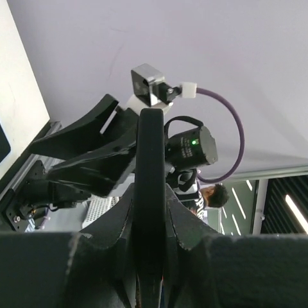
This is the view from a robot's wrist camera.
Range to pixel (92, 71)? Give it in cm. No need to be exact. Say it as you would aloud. seventy-five centimetres
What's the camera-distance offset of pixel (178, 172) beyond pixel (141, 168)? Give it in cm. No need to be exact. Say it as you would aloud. twenty-seven centimetres
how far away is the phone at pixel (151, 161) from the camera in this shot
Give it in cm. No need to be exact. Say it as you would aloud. eleven centimetres
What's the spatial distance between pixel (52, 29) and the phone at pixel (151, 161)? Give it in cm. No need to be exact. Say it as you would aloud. seventy-three centimetres
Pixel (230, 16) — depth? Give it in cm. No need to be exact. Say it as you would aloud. sixty-six centimetres
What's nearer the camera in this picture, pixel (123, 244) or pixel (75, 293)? pixel (75, 293)
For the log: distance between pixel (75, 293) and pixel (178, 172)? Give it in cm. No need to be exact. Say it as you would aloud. thirty-three centimetres
